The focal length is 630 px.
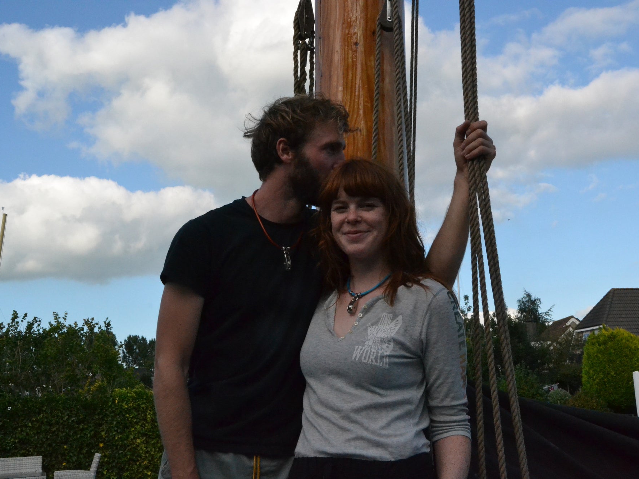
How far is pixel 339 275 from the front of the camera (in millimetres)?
1780

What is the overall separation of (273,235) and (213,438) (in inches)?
23.4

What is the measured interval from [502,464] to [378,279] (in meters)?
0.67

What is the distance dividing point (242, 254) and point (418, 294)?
520 mm

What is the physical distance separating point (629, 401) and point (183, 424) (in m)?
18.1

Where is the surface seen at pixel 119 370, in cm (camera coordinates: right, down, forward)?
(-603, 396, 1904)

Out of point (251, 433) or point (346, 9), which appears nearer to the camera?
point (251, 433)

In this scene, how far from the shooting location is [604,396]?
17185 mm

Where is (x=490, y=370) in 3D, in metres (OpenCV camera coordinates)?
(0.50, 0.39, 1.87)

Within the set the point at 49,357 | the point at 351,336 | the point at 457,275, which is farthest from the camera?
the point at 49,357

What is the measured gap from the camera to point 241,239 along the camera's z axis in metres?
1.81

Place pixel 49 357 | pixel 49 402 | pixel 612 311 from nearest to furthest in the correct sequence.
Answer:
pixel 49 402 → pixel 49 357 → pixel 612 311

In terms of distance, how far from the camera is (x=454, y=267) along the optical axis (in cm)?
177

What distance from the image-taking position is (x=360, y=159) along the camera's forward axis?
1759 millimetres

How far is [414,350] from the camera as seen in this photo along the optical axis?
151 cm

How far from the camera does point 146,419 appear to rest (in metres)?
9.88

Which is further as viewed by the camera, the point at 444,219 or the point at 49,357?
the point at 49,357

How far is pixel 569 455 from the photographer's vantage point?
2.36 m

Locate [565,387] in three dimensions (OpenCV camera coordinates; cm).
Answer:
(1097, 662, 2827)

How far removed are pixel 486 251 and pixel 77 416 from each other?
9.05m

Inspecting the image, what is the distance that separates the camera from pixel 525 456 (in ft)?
6.08

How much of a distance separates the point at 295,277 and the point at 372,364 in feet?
1.38

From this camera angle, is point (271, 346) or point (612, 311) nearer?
point (271, 346)
